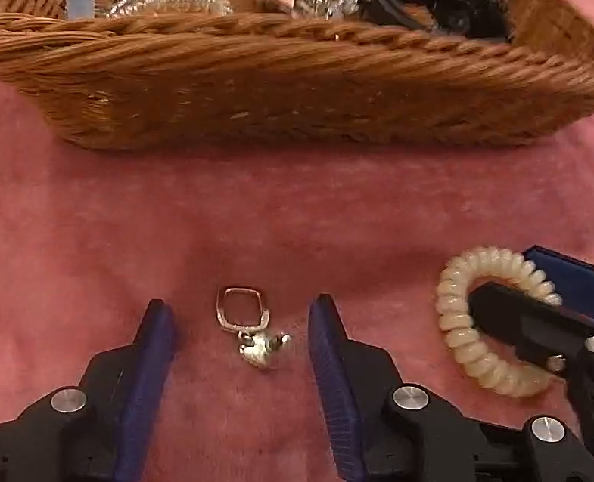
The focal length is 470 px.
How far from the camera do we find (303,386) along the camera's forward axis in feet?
0.398

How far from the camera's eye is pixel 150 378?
88 mm

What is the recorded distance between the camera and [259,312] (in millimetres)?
131

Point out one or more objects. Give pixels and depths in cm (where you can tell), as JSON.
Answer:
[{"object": "wicker basket", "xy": [284, 75], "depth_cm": 11.0}, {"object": "hair tie", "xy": [461, 325]}, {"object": "heart charm", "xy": [248, 329], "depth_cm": 12.6}]

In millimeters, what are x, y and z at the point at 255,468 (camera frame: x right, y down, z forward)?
(-9, 57, 106)

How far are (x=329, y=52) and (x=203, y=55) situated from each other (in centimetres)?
3.1

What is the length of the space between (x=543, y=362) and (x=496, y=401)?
0.80 inches

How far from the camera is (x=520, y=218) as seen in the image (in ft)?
0.594

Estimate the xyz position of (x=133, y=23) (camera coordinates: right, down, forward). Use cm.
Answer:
(-3.7, -5.0, 9.4)

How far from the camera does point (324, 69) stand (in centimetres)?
10.9

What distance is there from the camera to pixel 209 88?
119 millimetres

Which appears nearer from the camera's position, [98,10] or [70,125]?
[70,125]

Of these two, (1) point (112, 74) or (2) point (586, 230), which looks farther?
(2) point (586, 230)

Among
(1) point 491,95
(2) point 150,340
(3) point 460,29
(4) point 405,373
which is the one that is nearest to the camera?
(2) point 150,340

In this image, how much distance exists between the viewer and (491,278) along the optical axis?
15.6 cm

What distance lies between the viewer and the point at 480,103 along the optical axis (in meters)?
0.157

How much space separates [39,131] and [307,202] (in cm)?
10.0

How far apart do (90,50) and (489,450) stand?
11.1 cm
